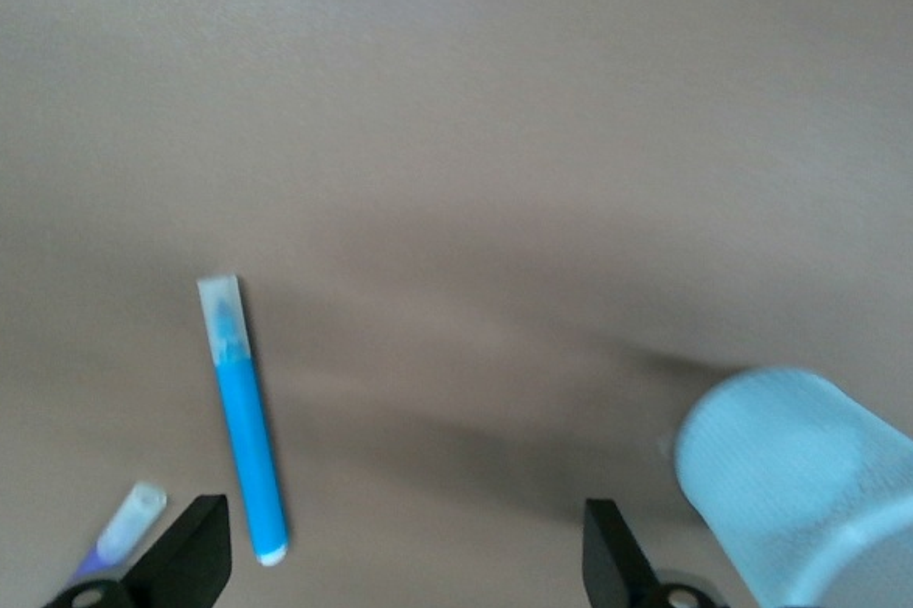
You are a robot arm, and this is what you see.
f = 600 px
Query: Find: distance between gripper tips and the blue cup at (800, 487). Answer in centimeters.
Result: 12.5 centimeters.
